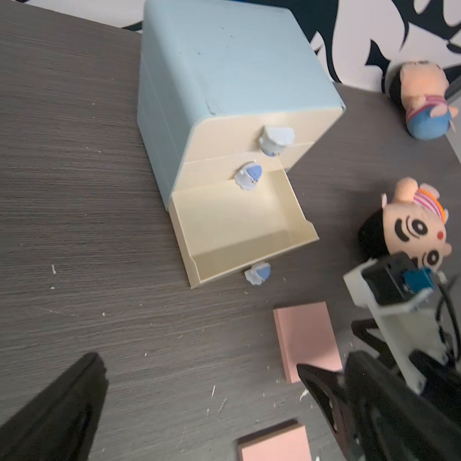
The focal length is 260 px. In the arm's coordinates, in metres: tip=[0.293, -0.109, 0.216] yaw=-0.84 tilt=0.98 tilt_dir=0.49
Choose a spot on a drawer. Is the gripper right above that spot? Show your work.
Drawer: pixel (235, 226)
Going straight down, the gripper lands at: (156, 363)
Gap right in the image ~ 0.085 m
Gap up in the image ~ 0.152 m
Image right, in the arm's axes = (cos(yaw), sin(yaw)) = (cos(-0.84), sin(-0.84)) = (0.667, -0.745)
Image up, in the arm's axes = (-sin(yaw), cos(yaw)) = (0.745, 0.667)
Move = gap right * image right + gap up * image up = 0.085 * (0.667, -0.745) + 0.152 * (0.745, 0.667) = (0.170, 0.038) m
New position = tip + move = (0.293, -0.109) + (0.170, 0.038) = (0.463, -0.071) m
Distance to move = sqrt(0.170**2 + 0.038**2) = 0.174 m
Lined up (within 0.02 m)? 0.174 >= 0.02, so no
